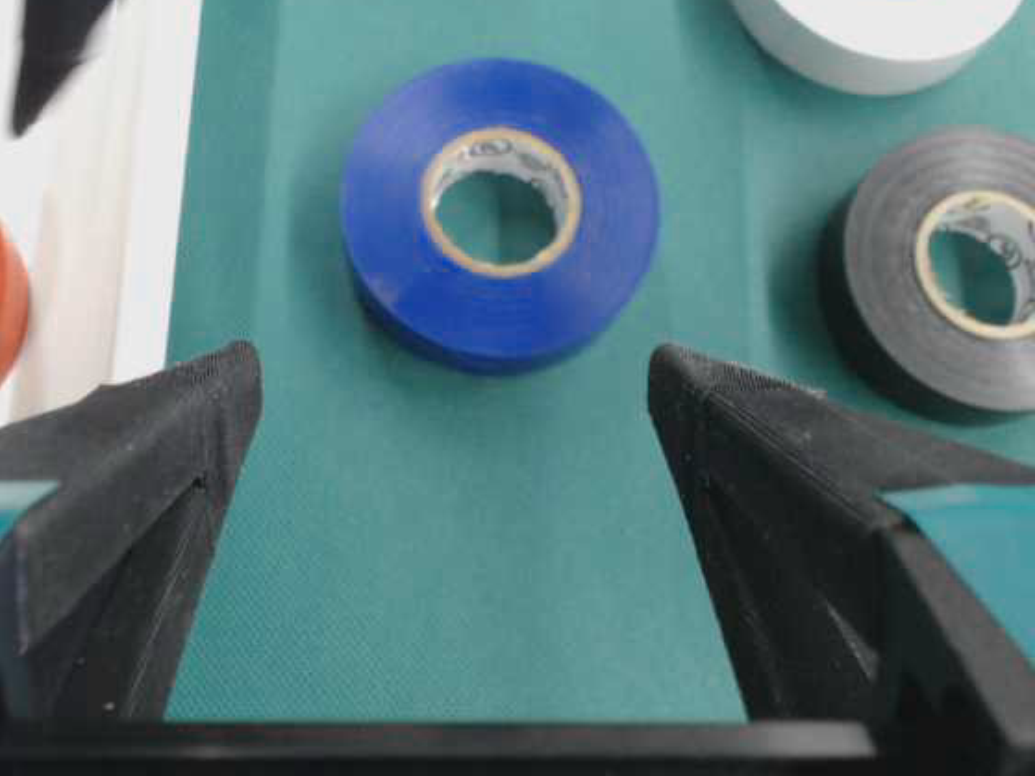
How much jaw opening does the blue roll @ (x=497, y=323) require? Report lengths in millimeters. Close to 73 mm.
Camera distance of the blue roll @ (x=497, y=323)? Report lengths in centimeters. Close to 26.2 cm.
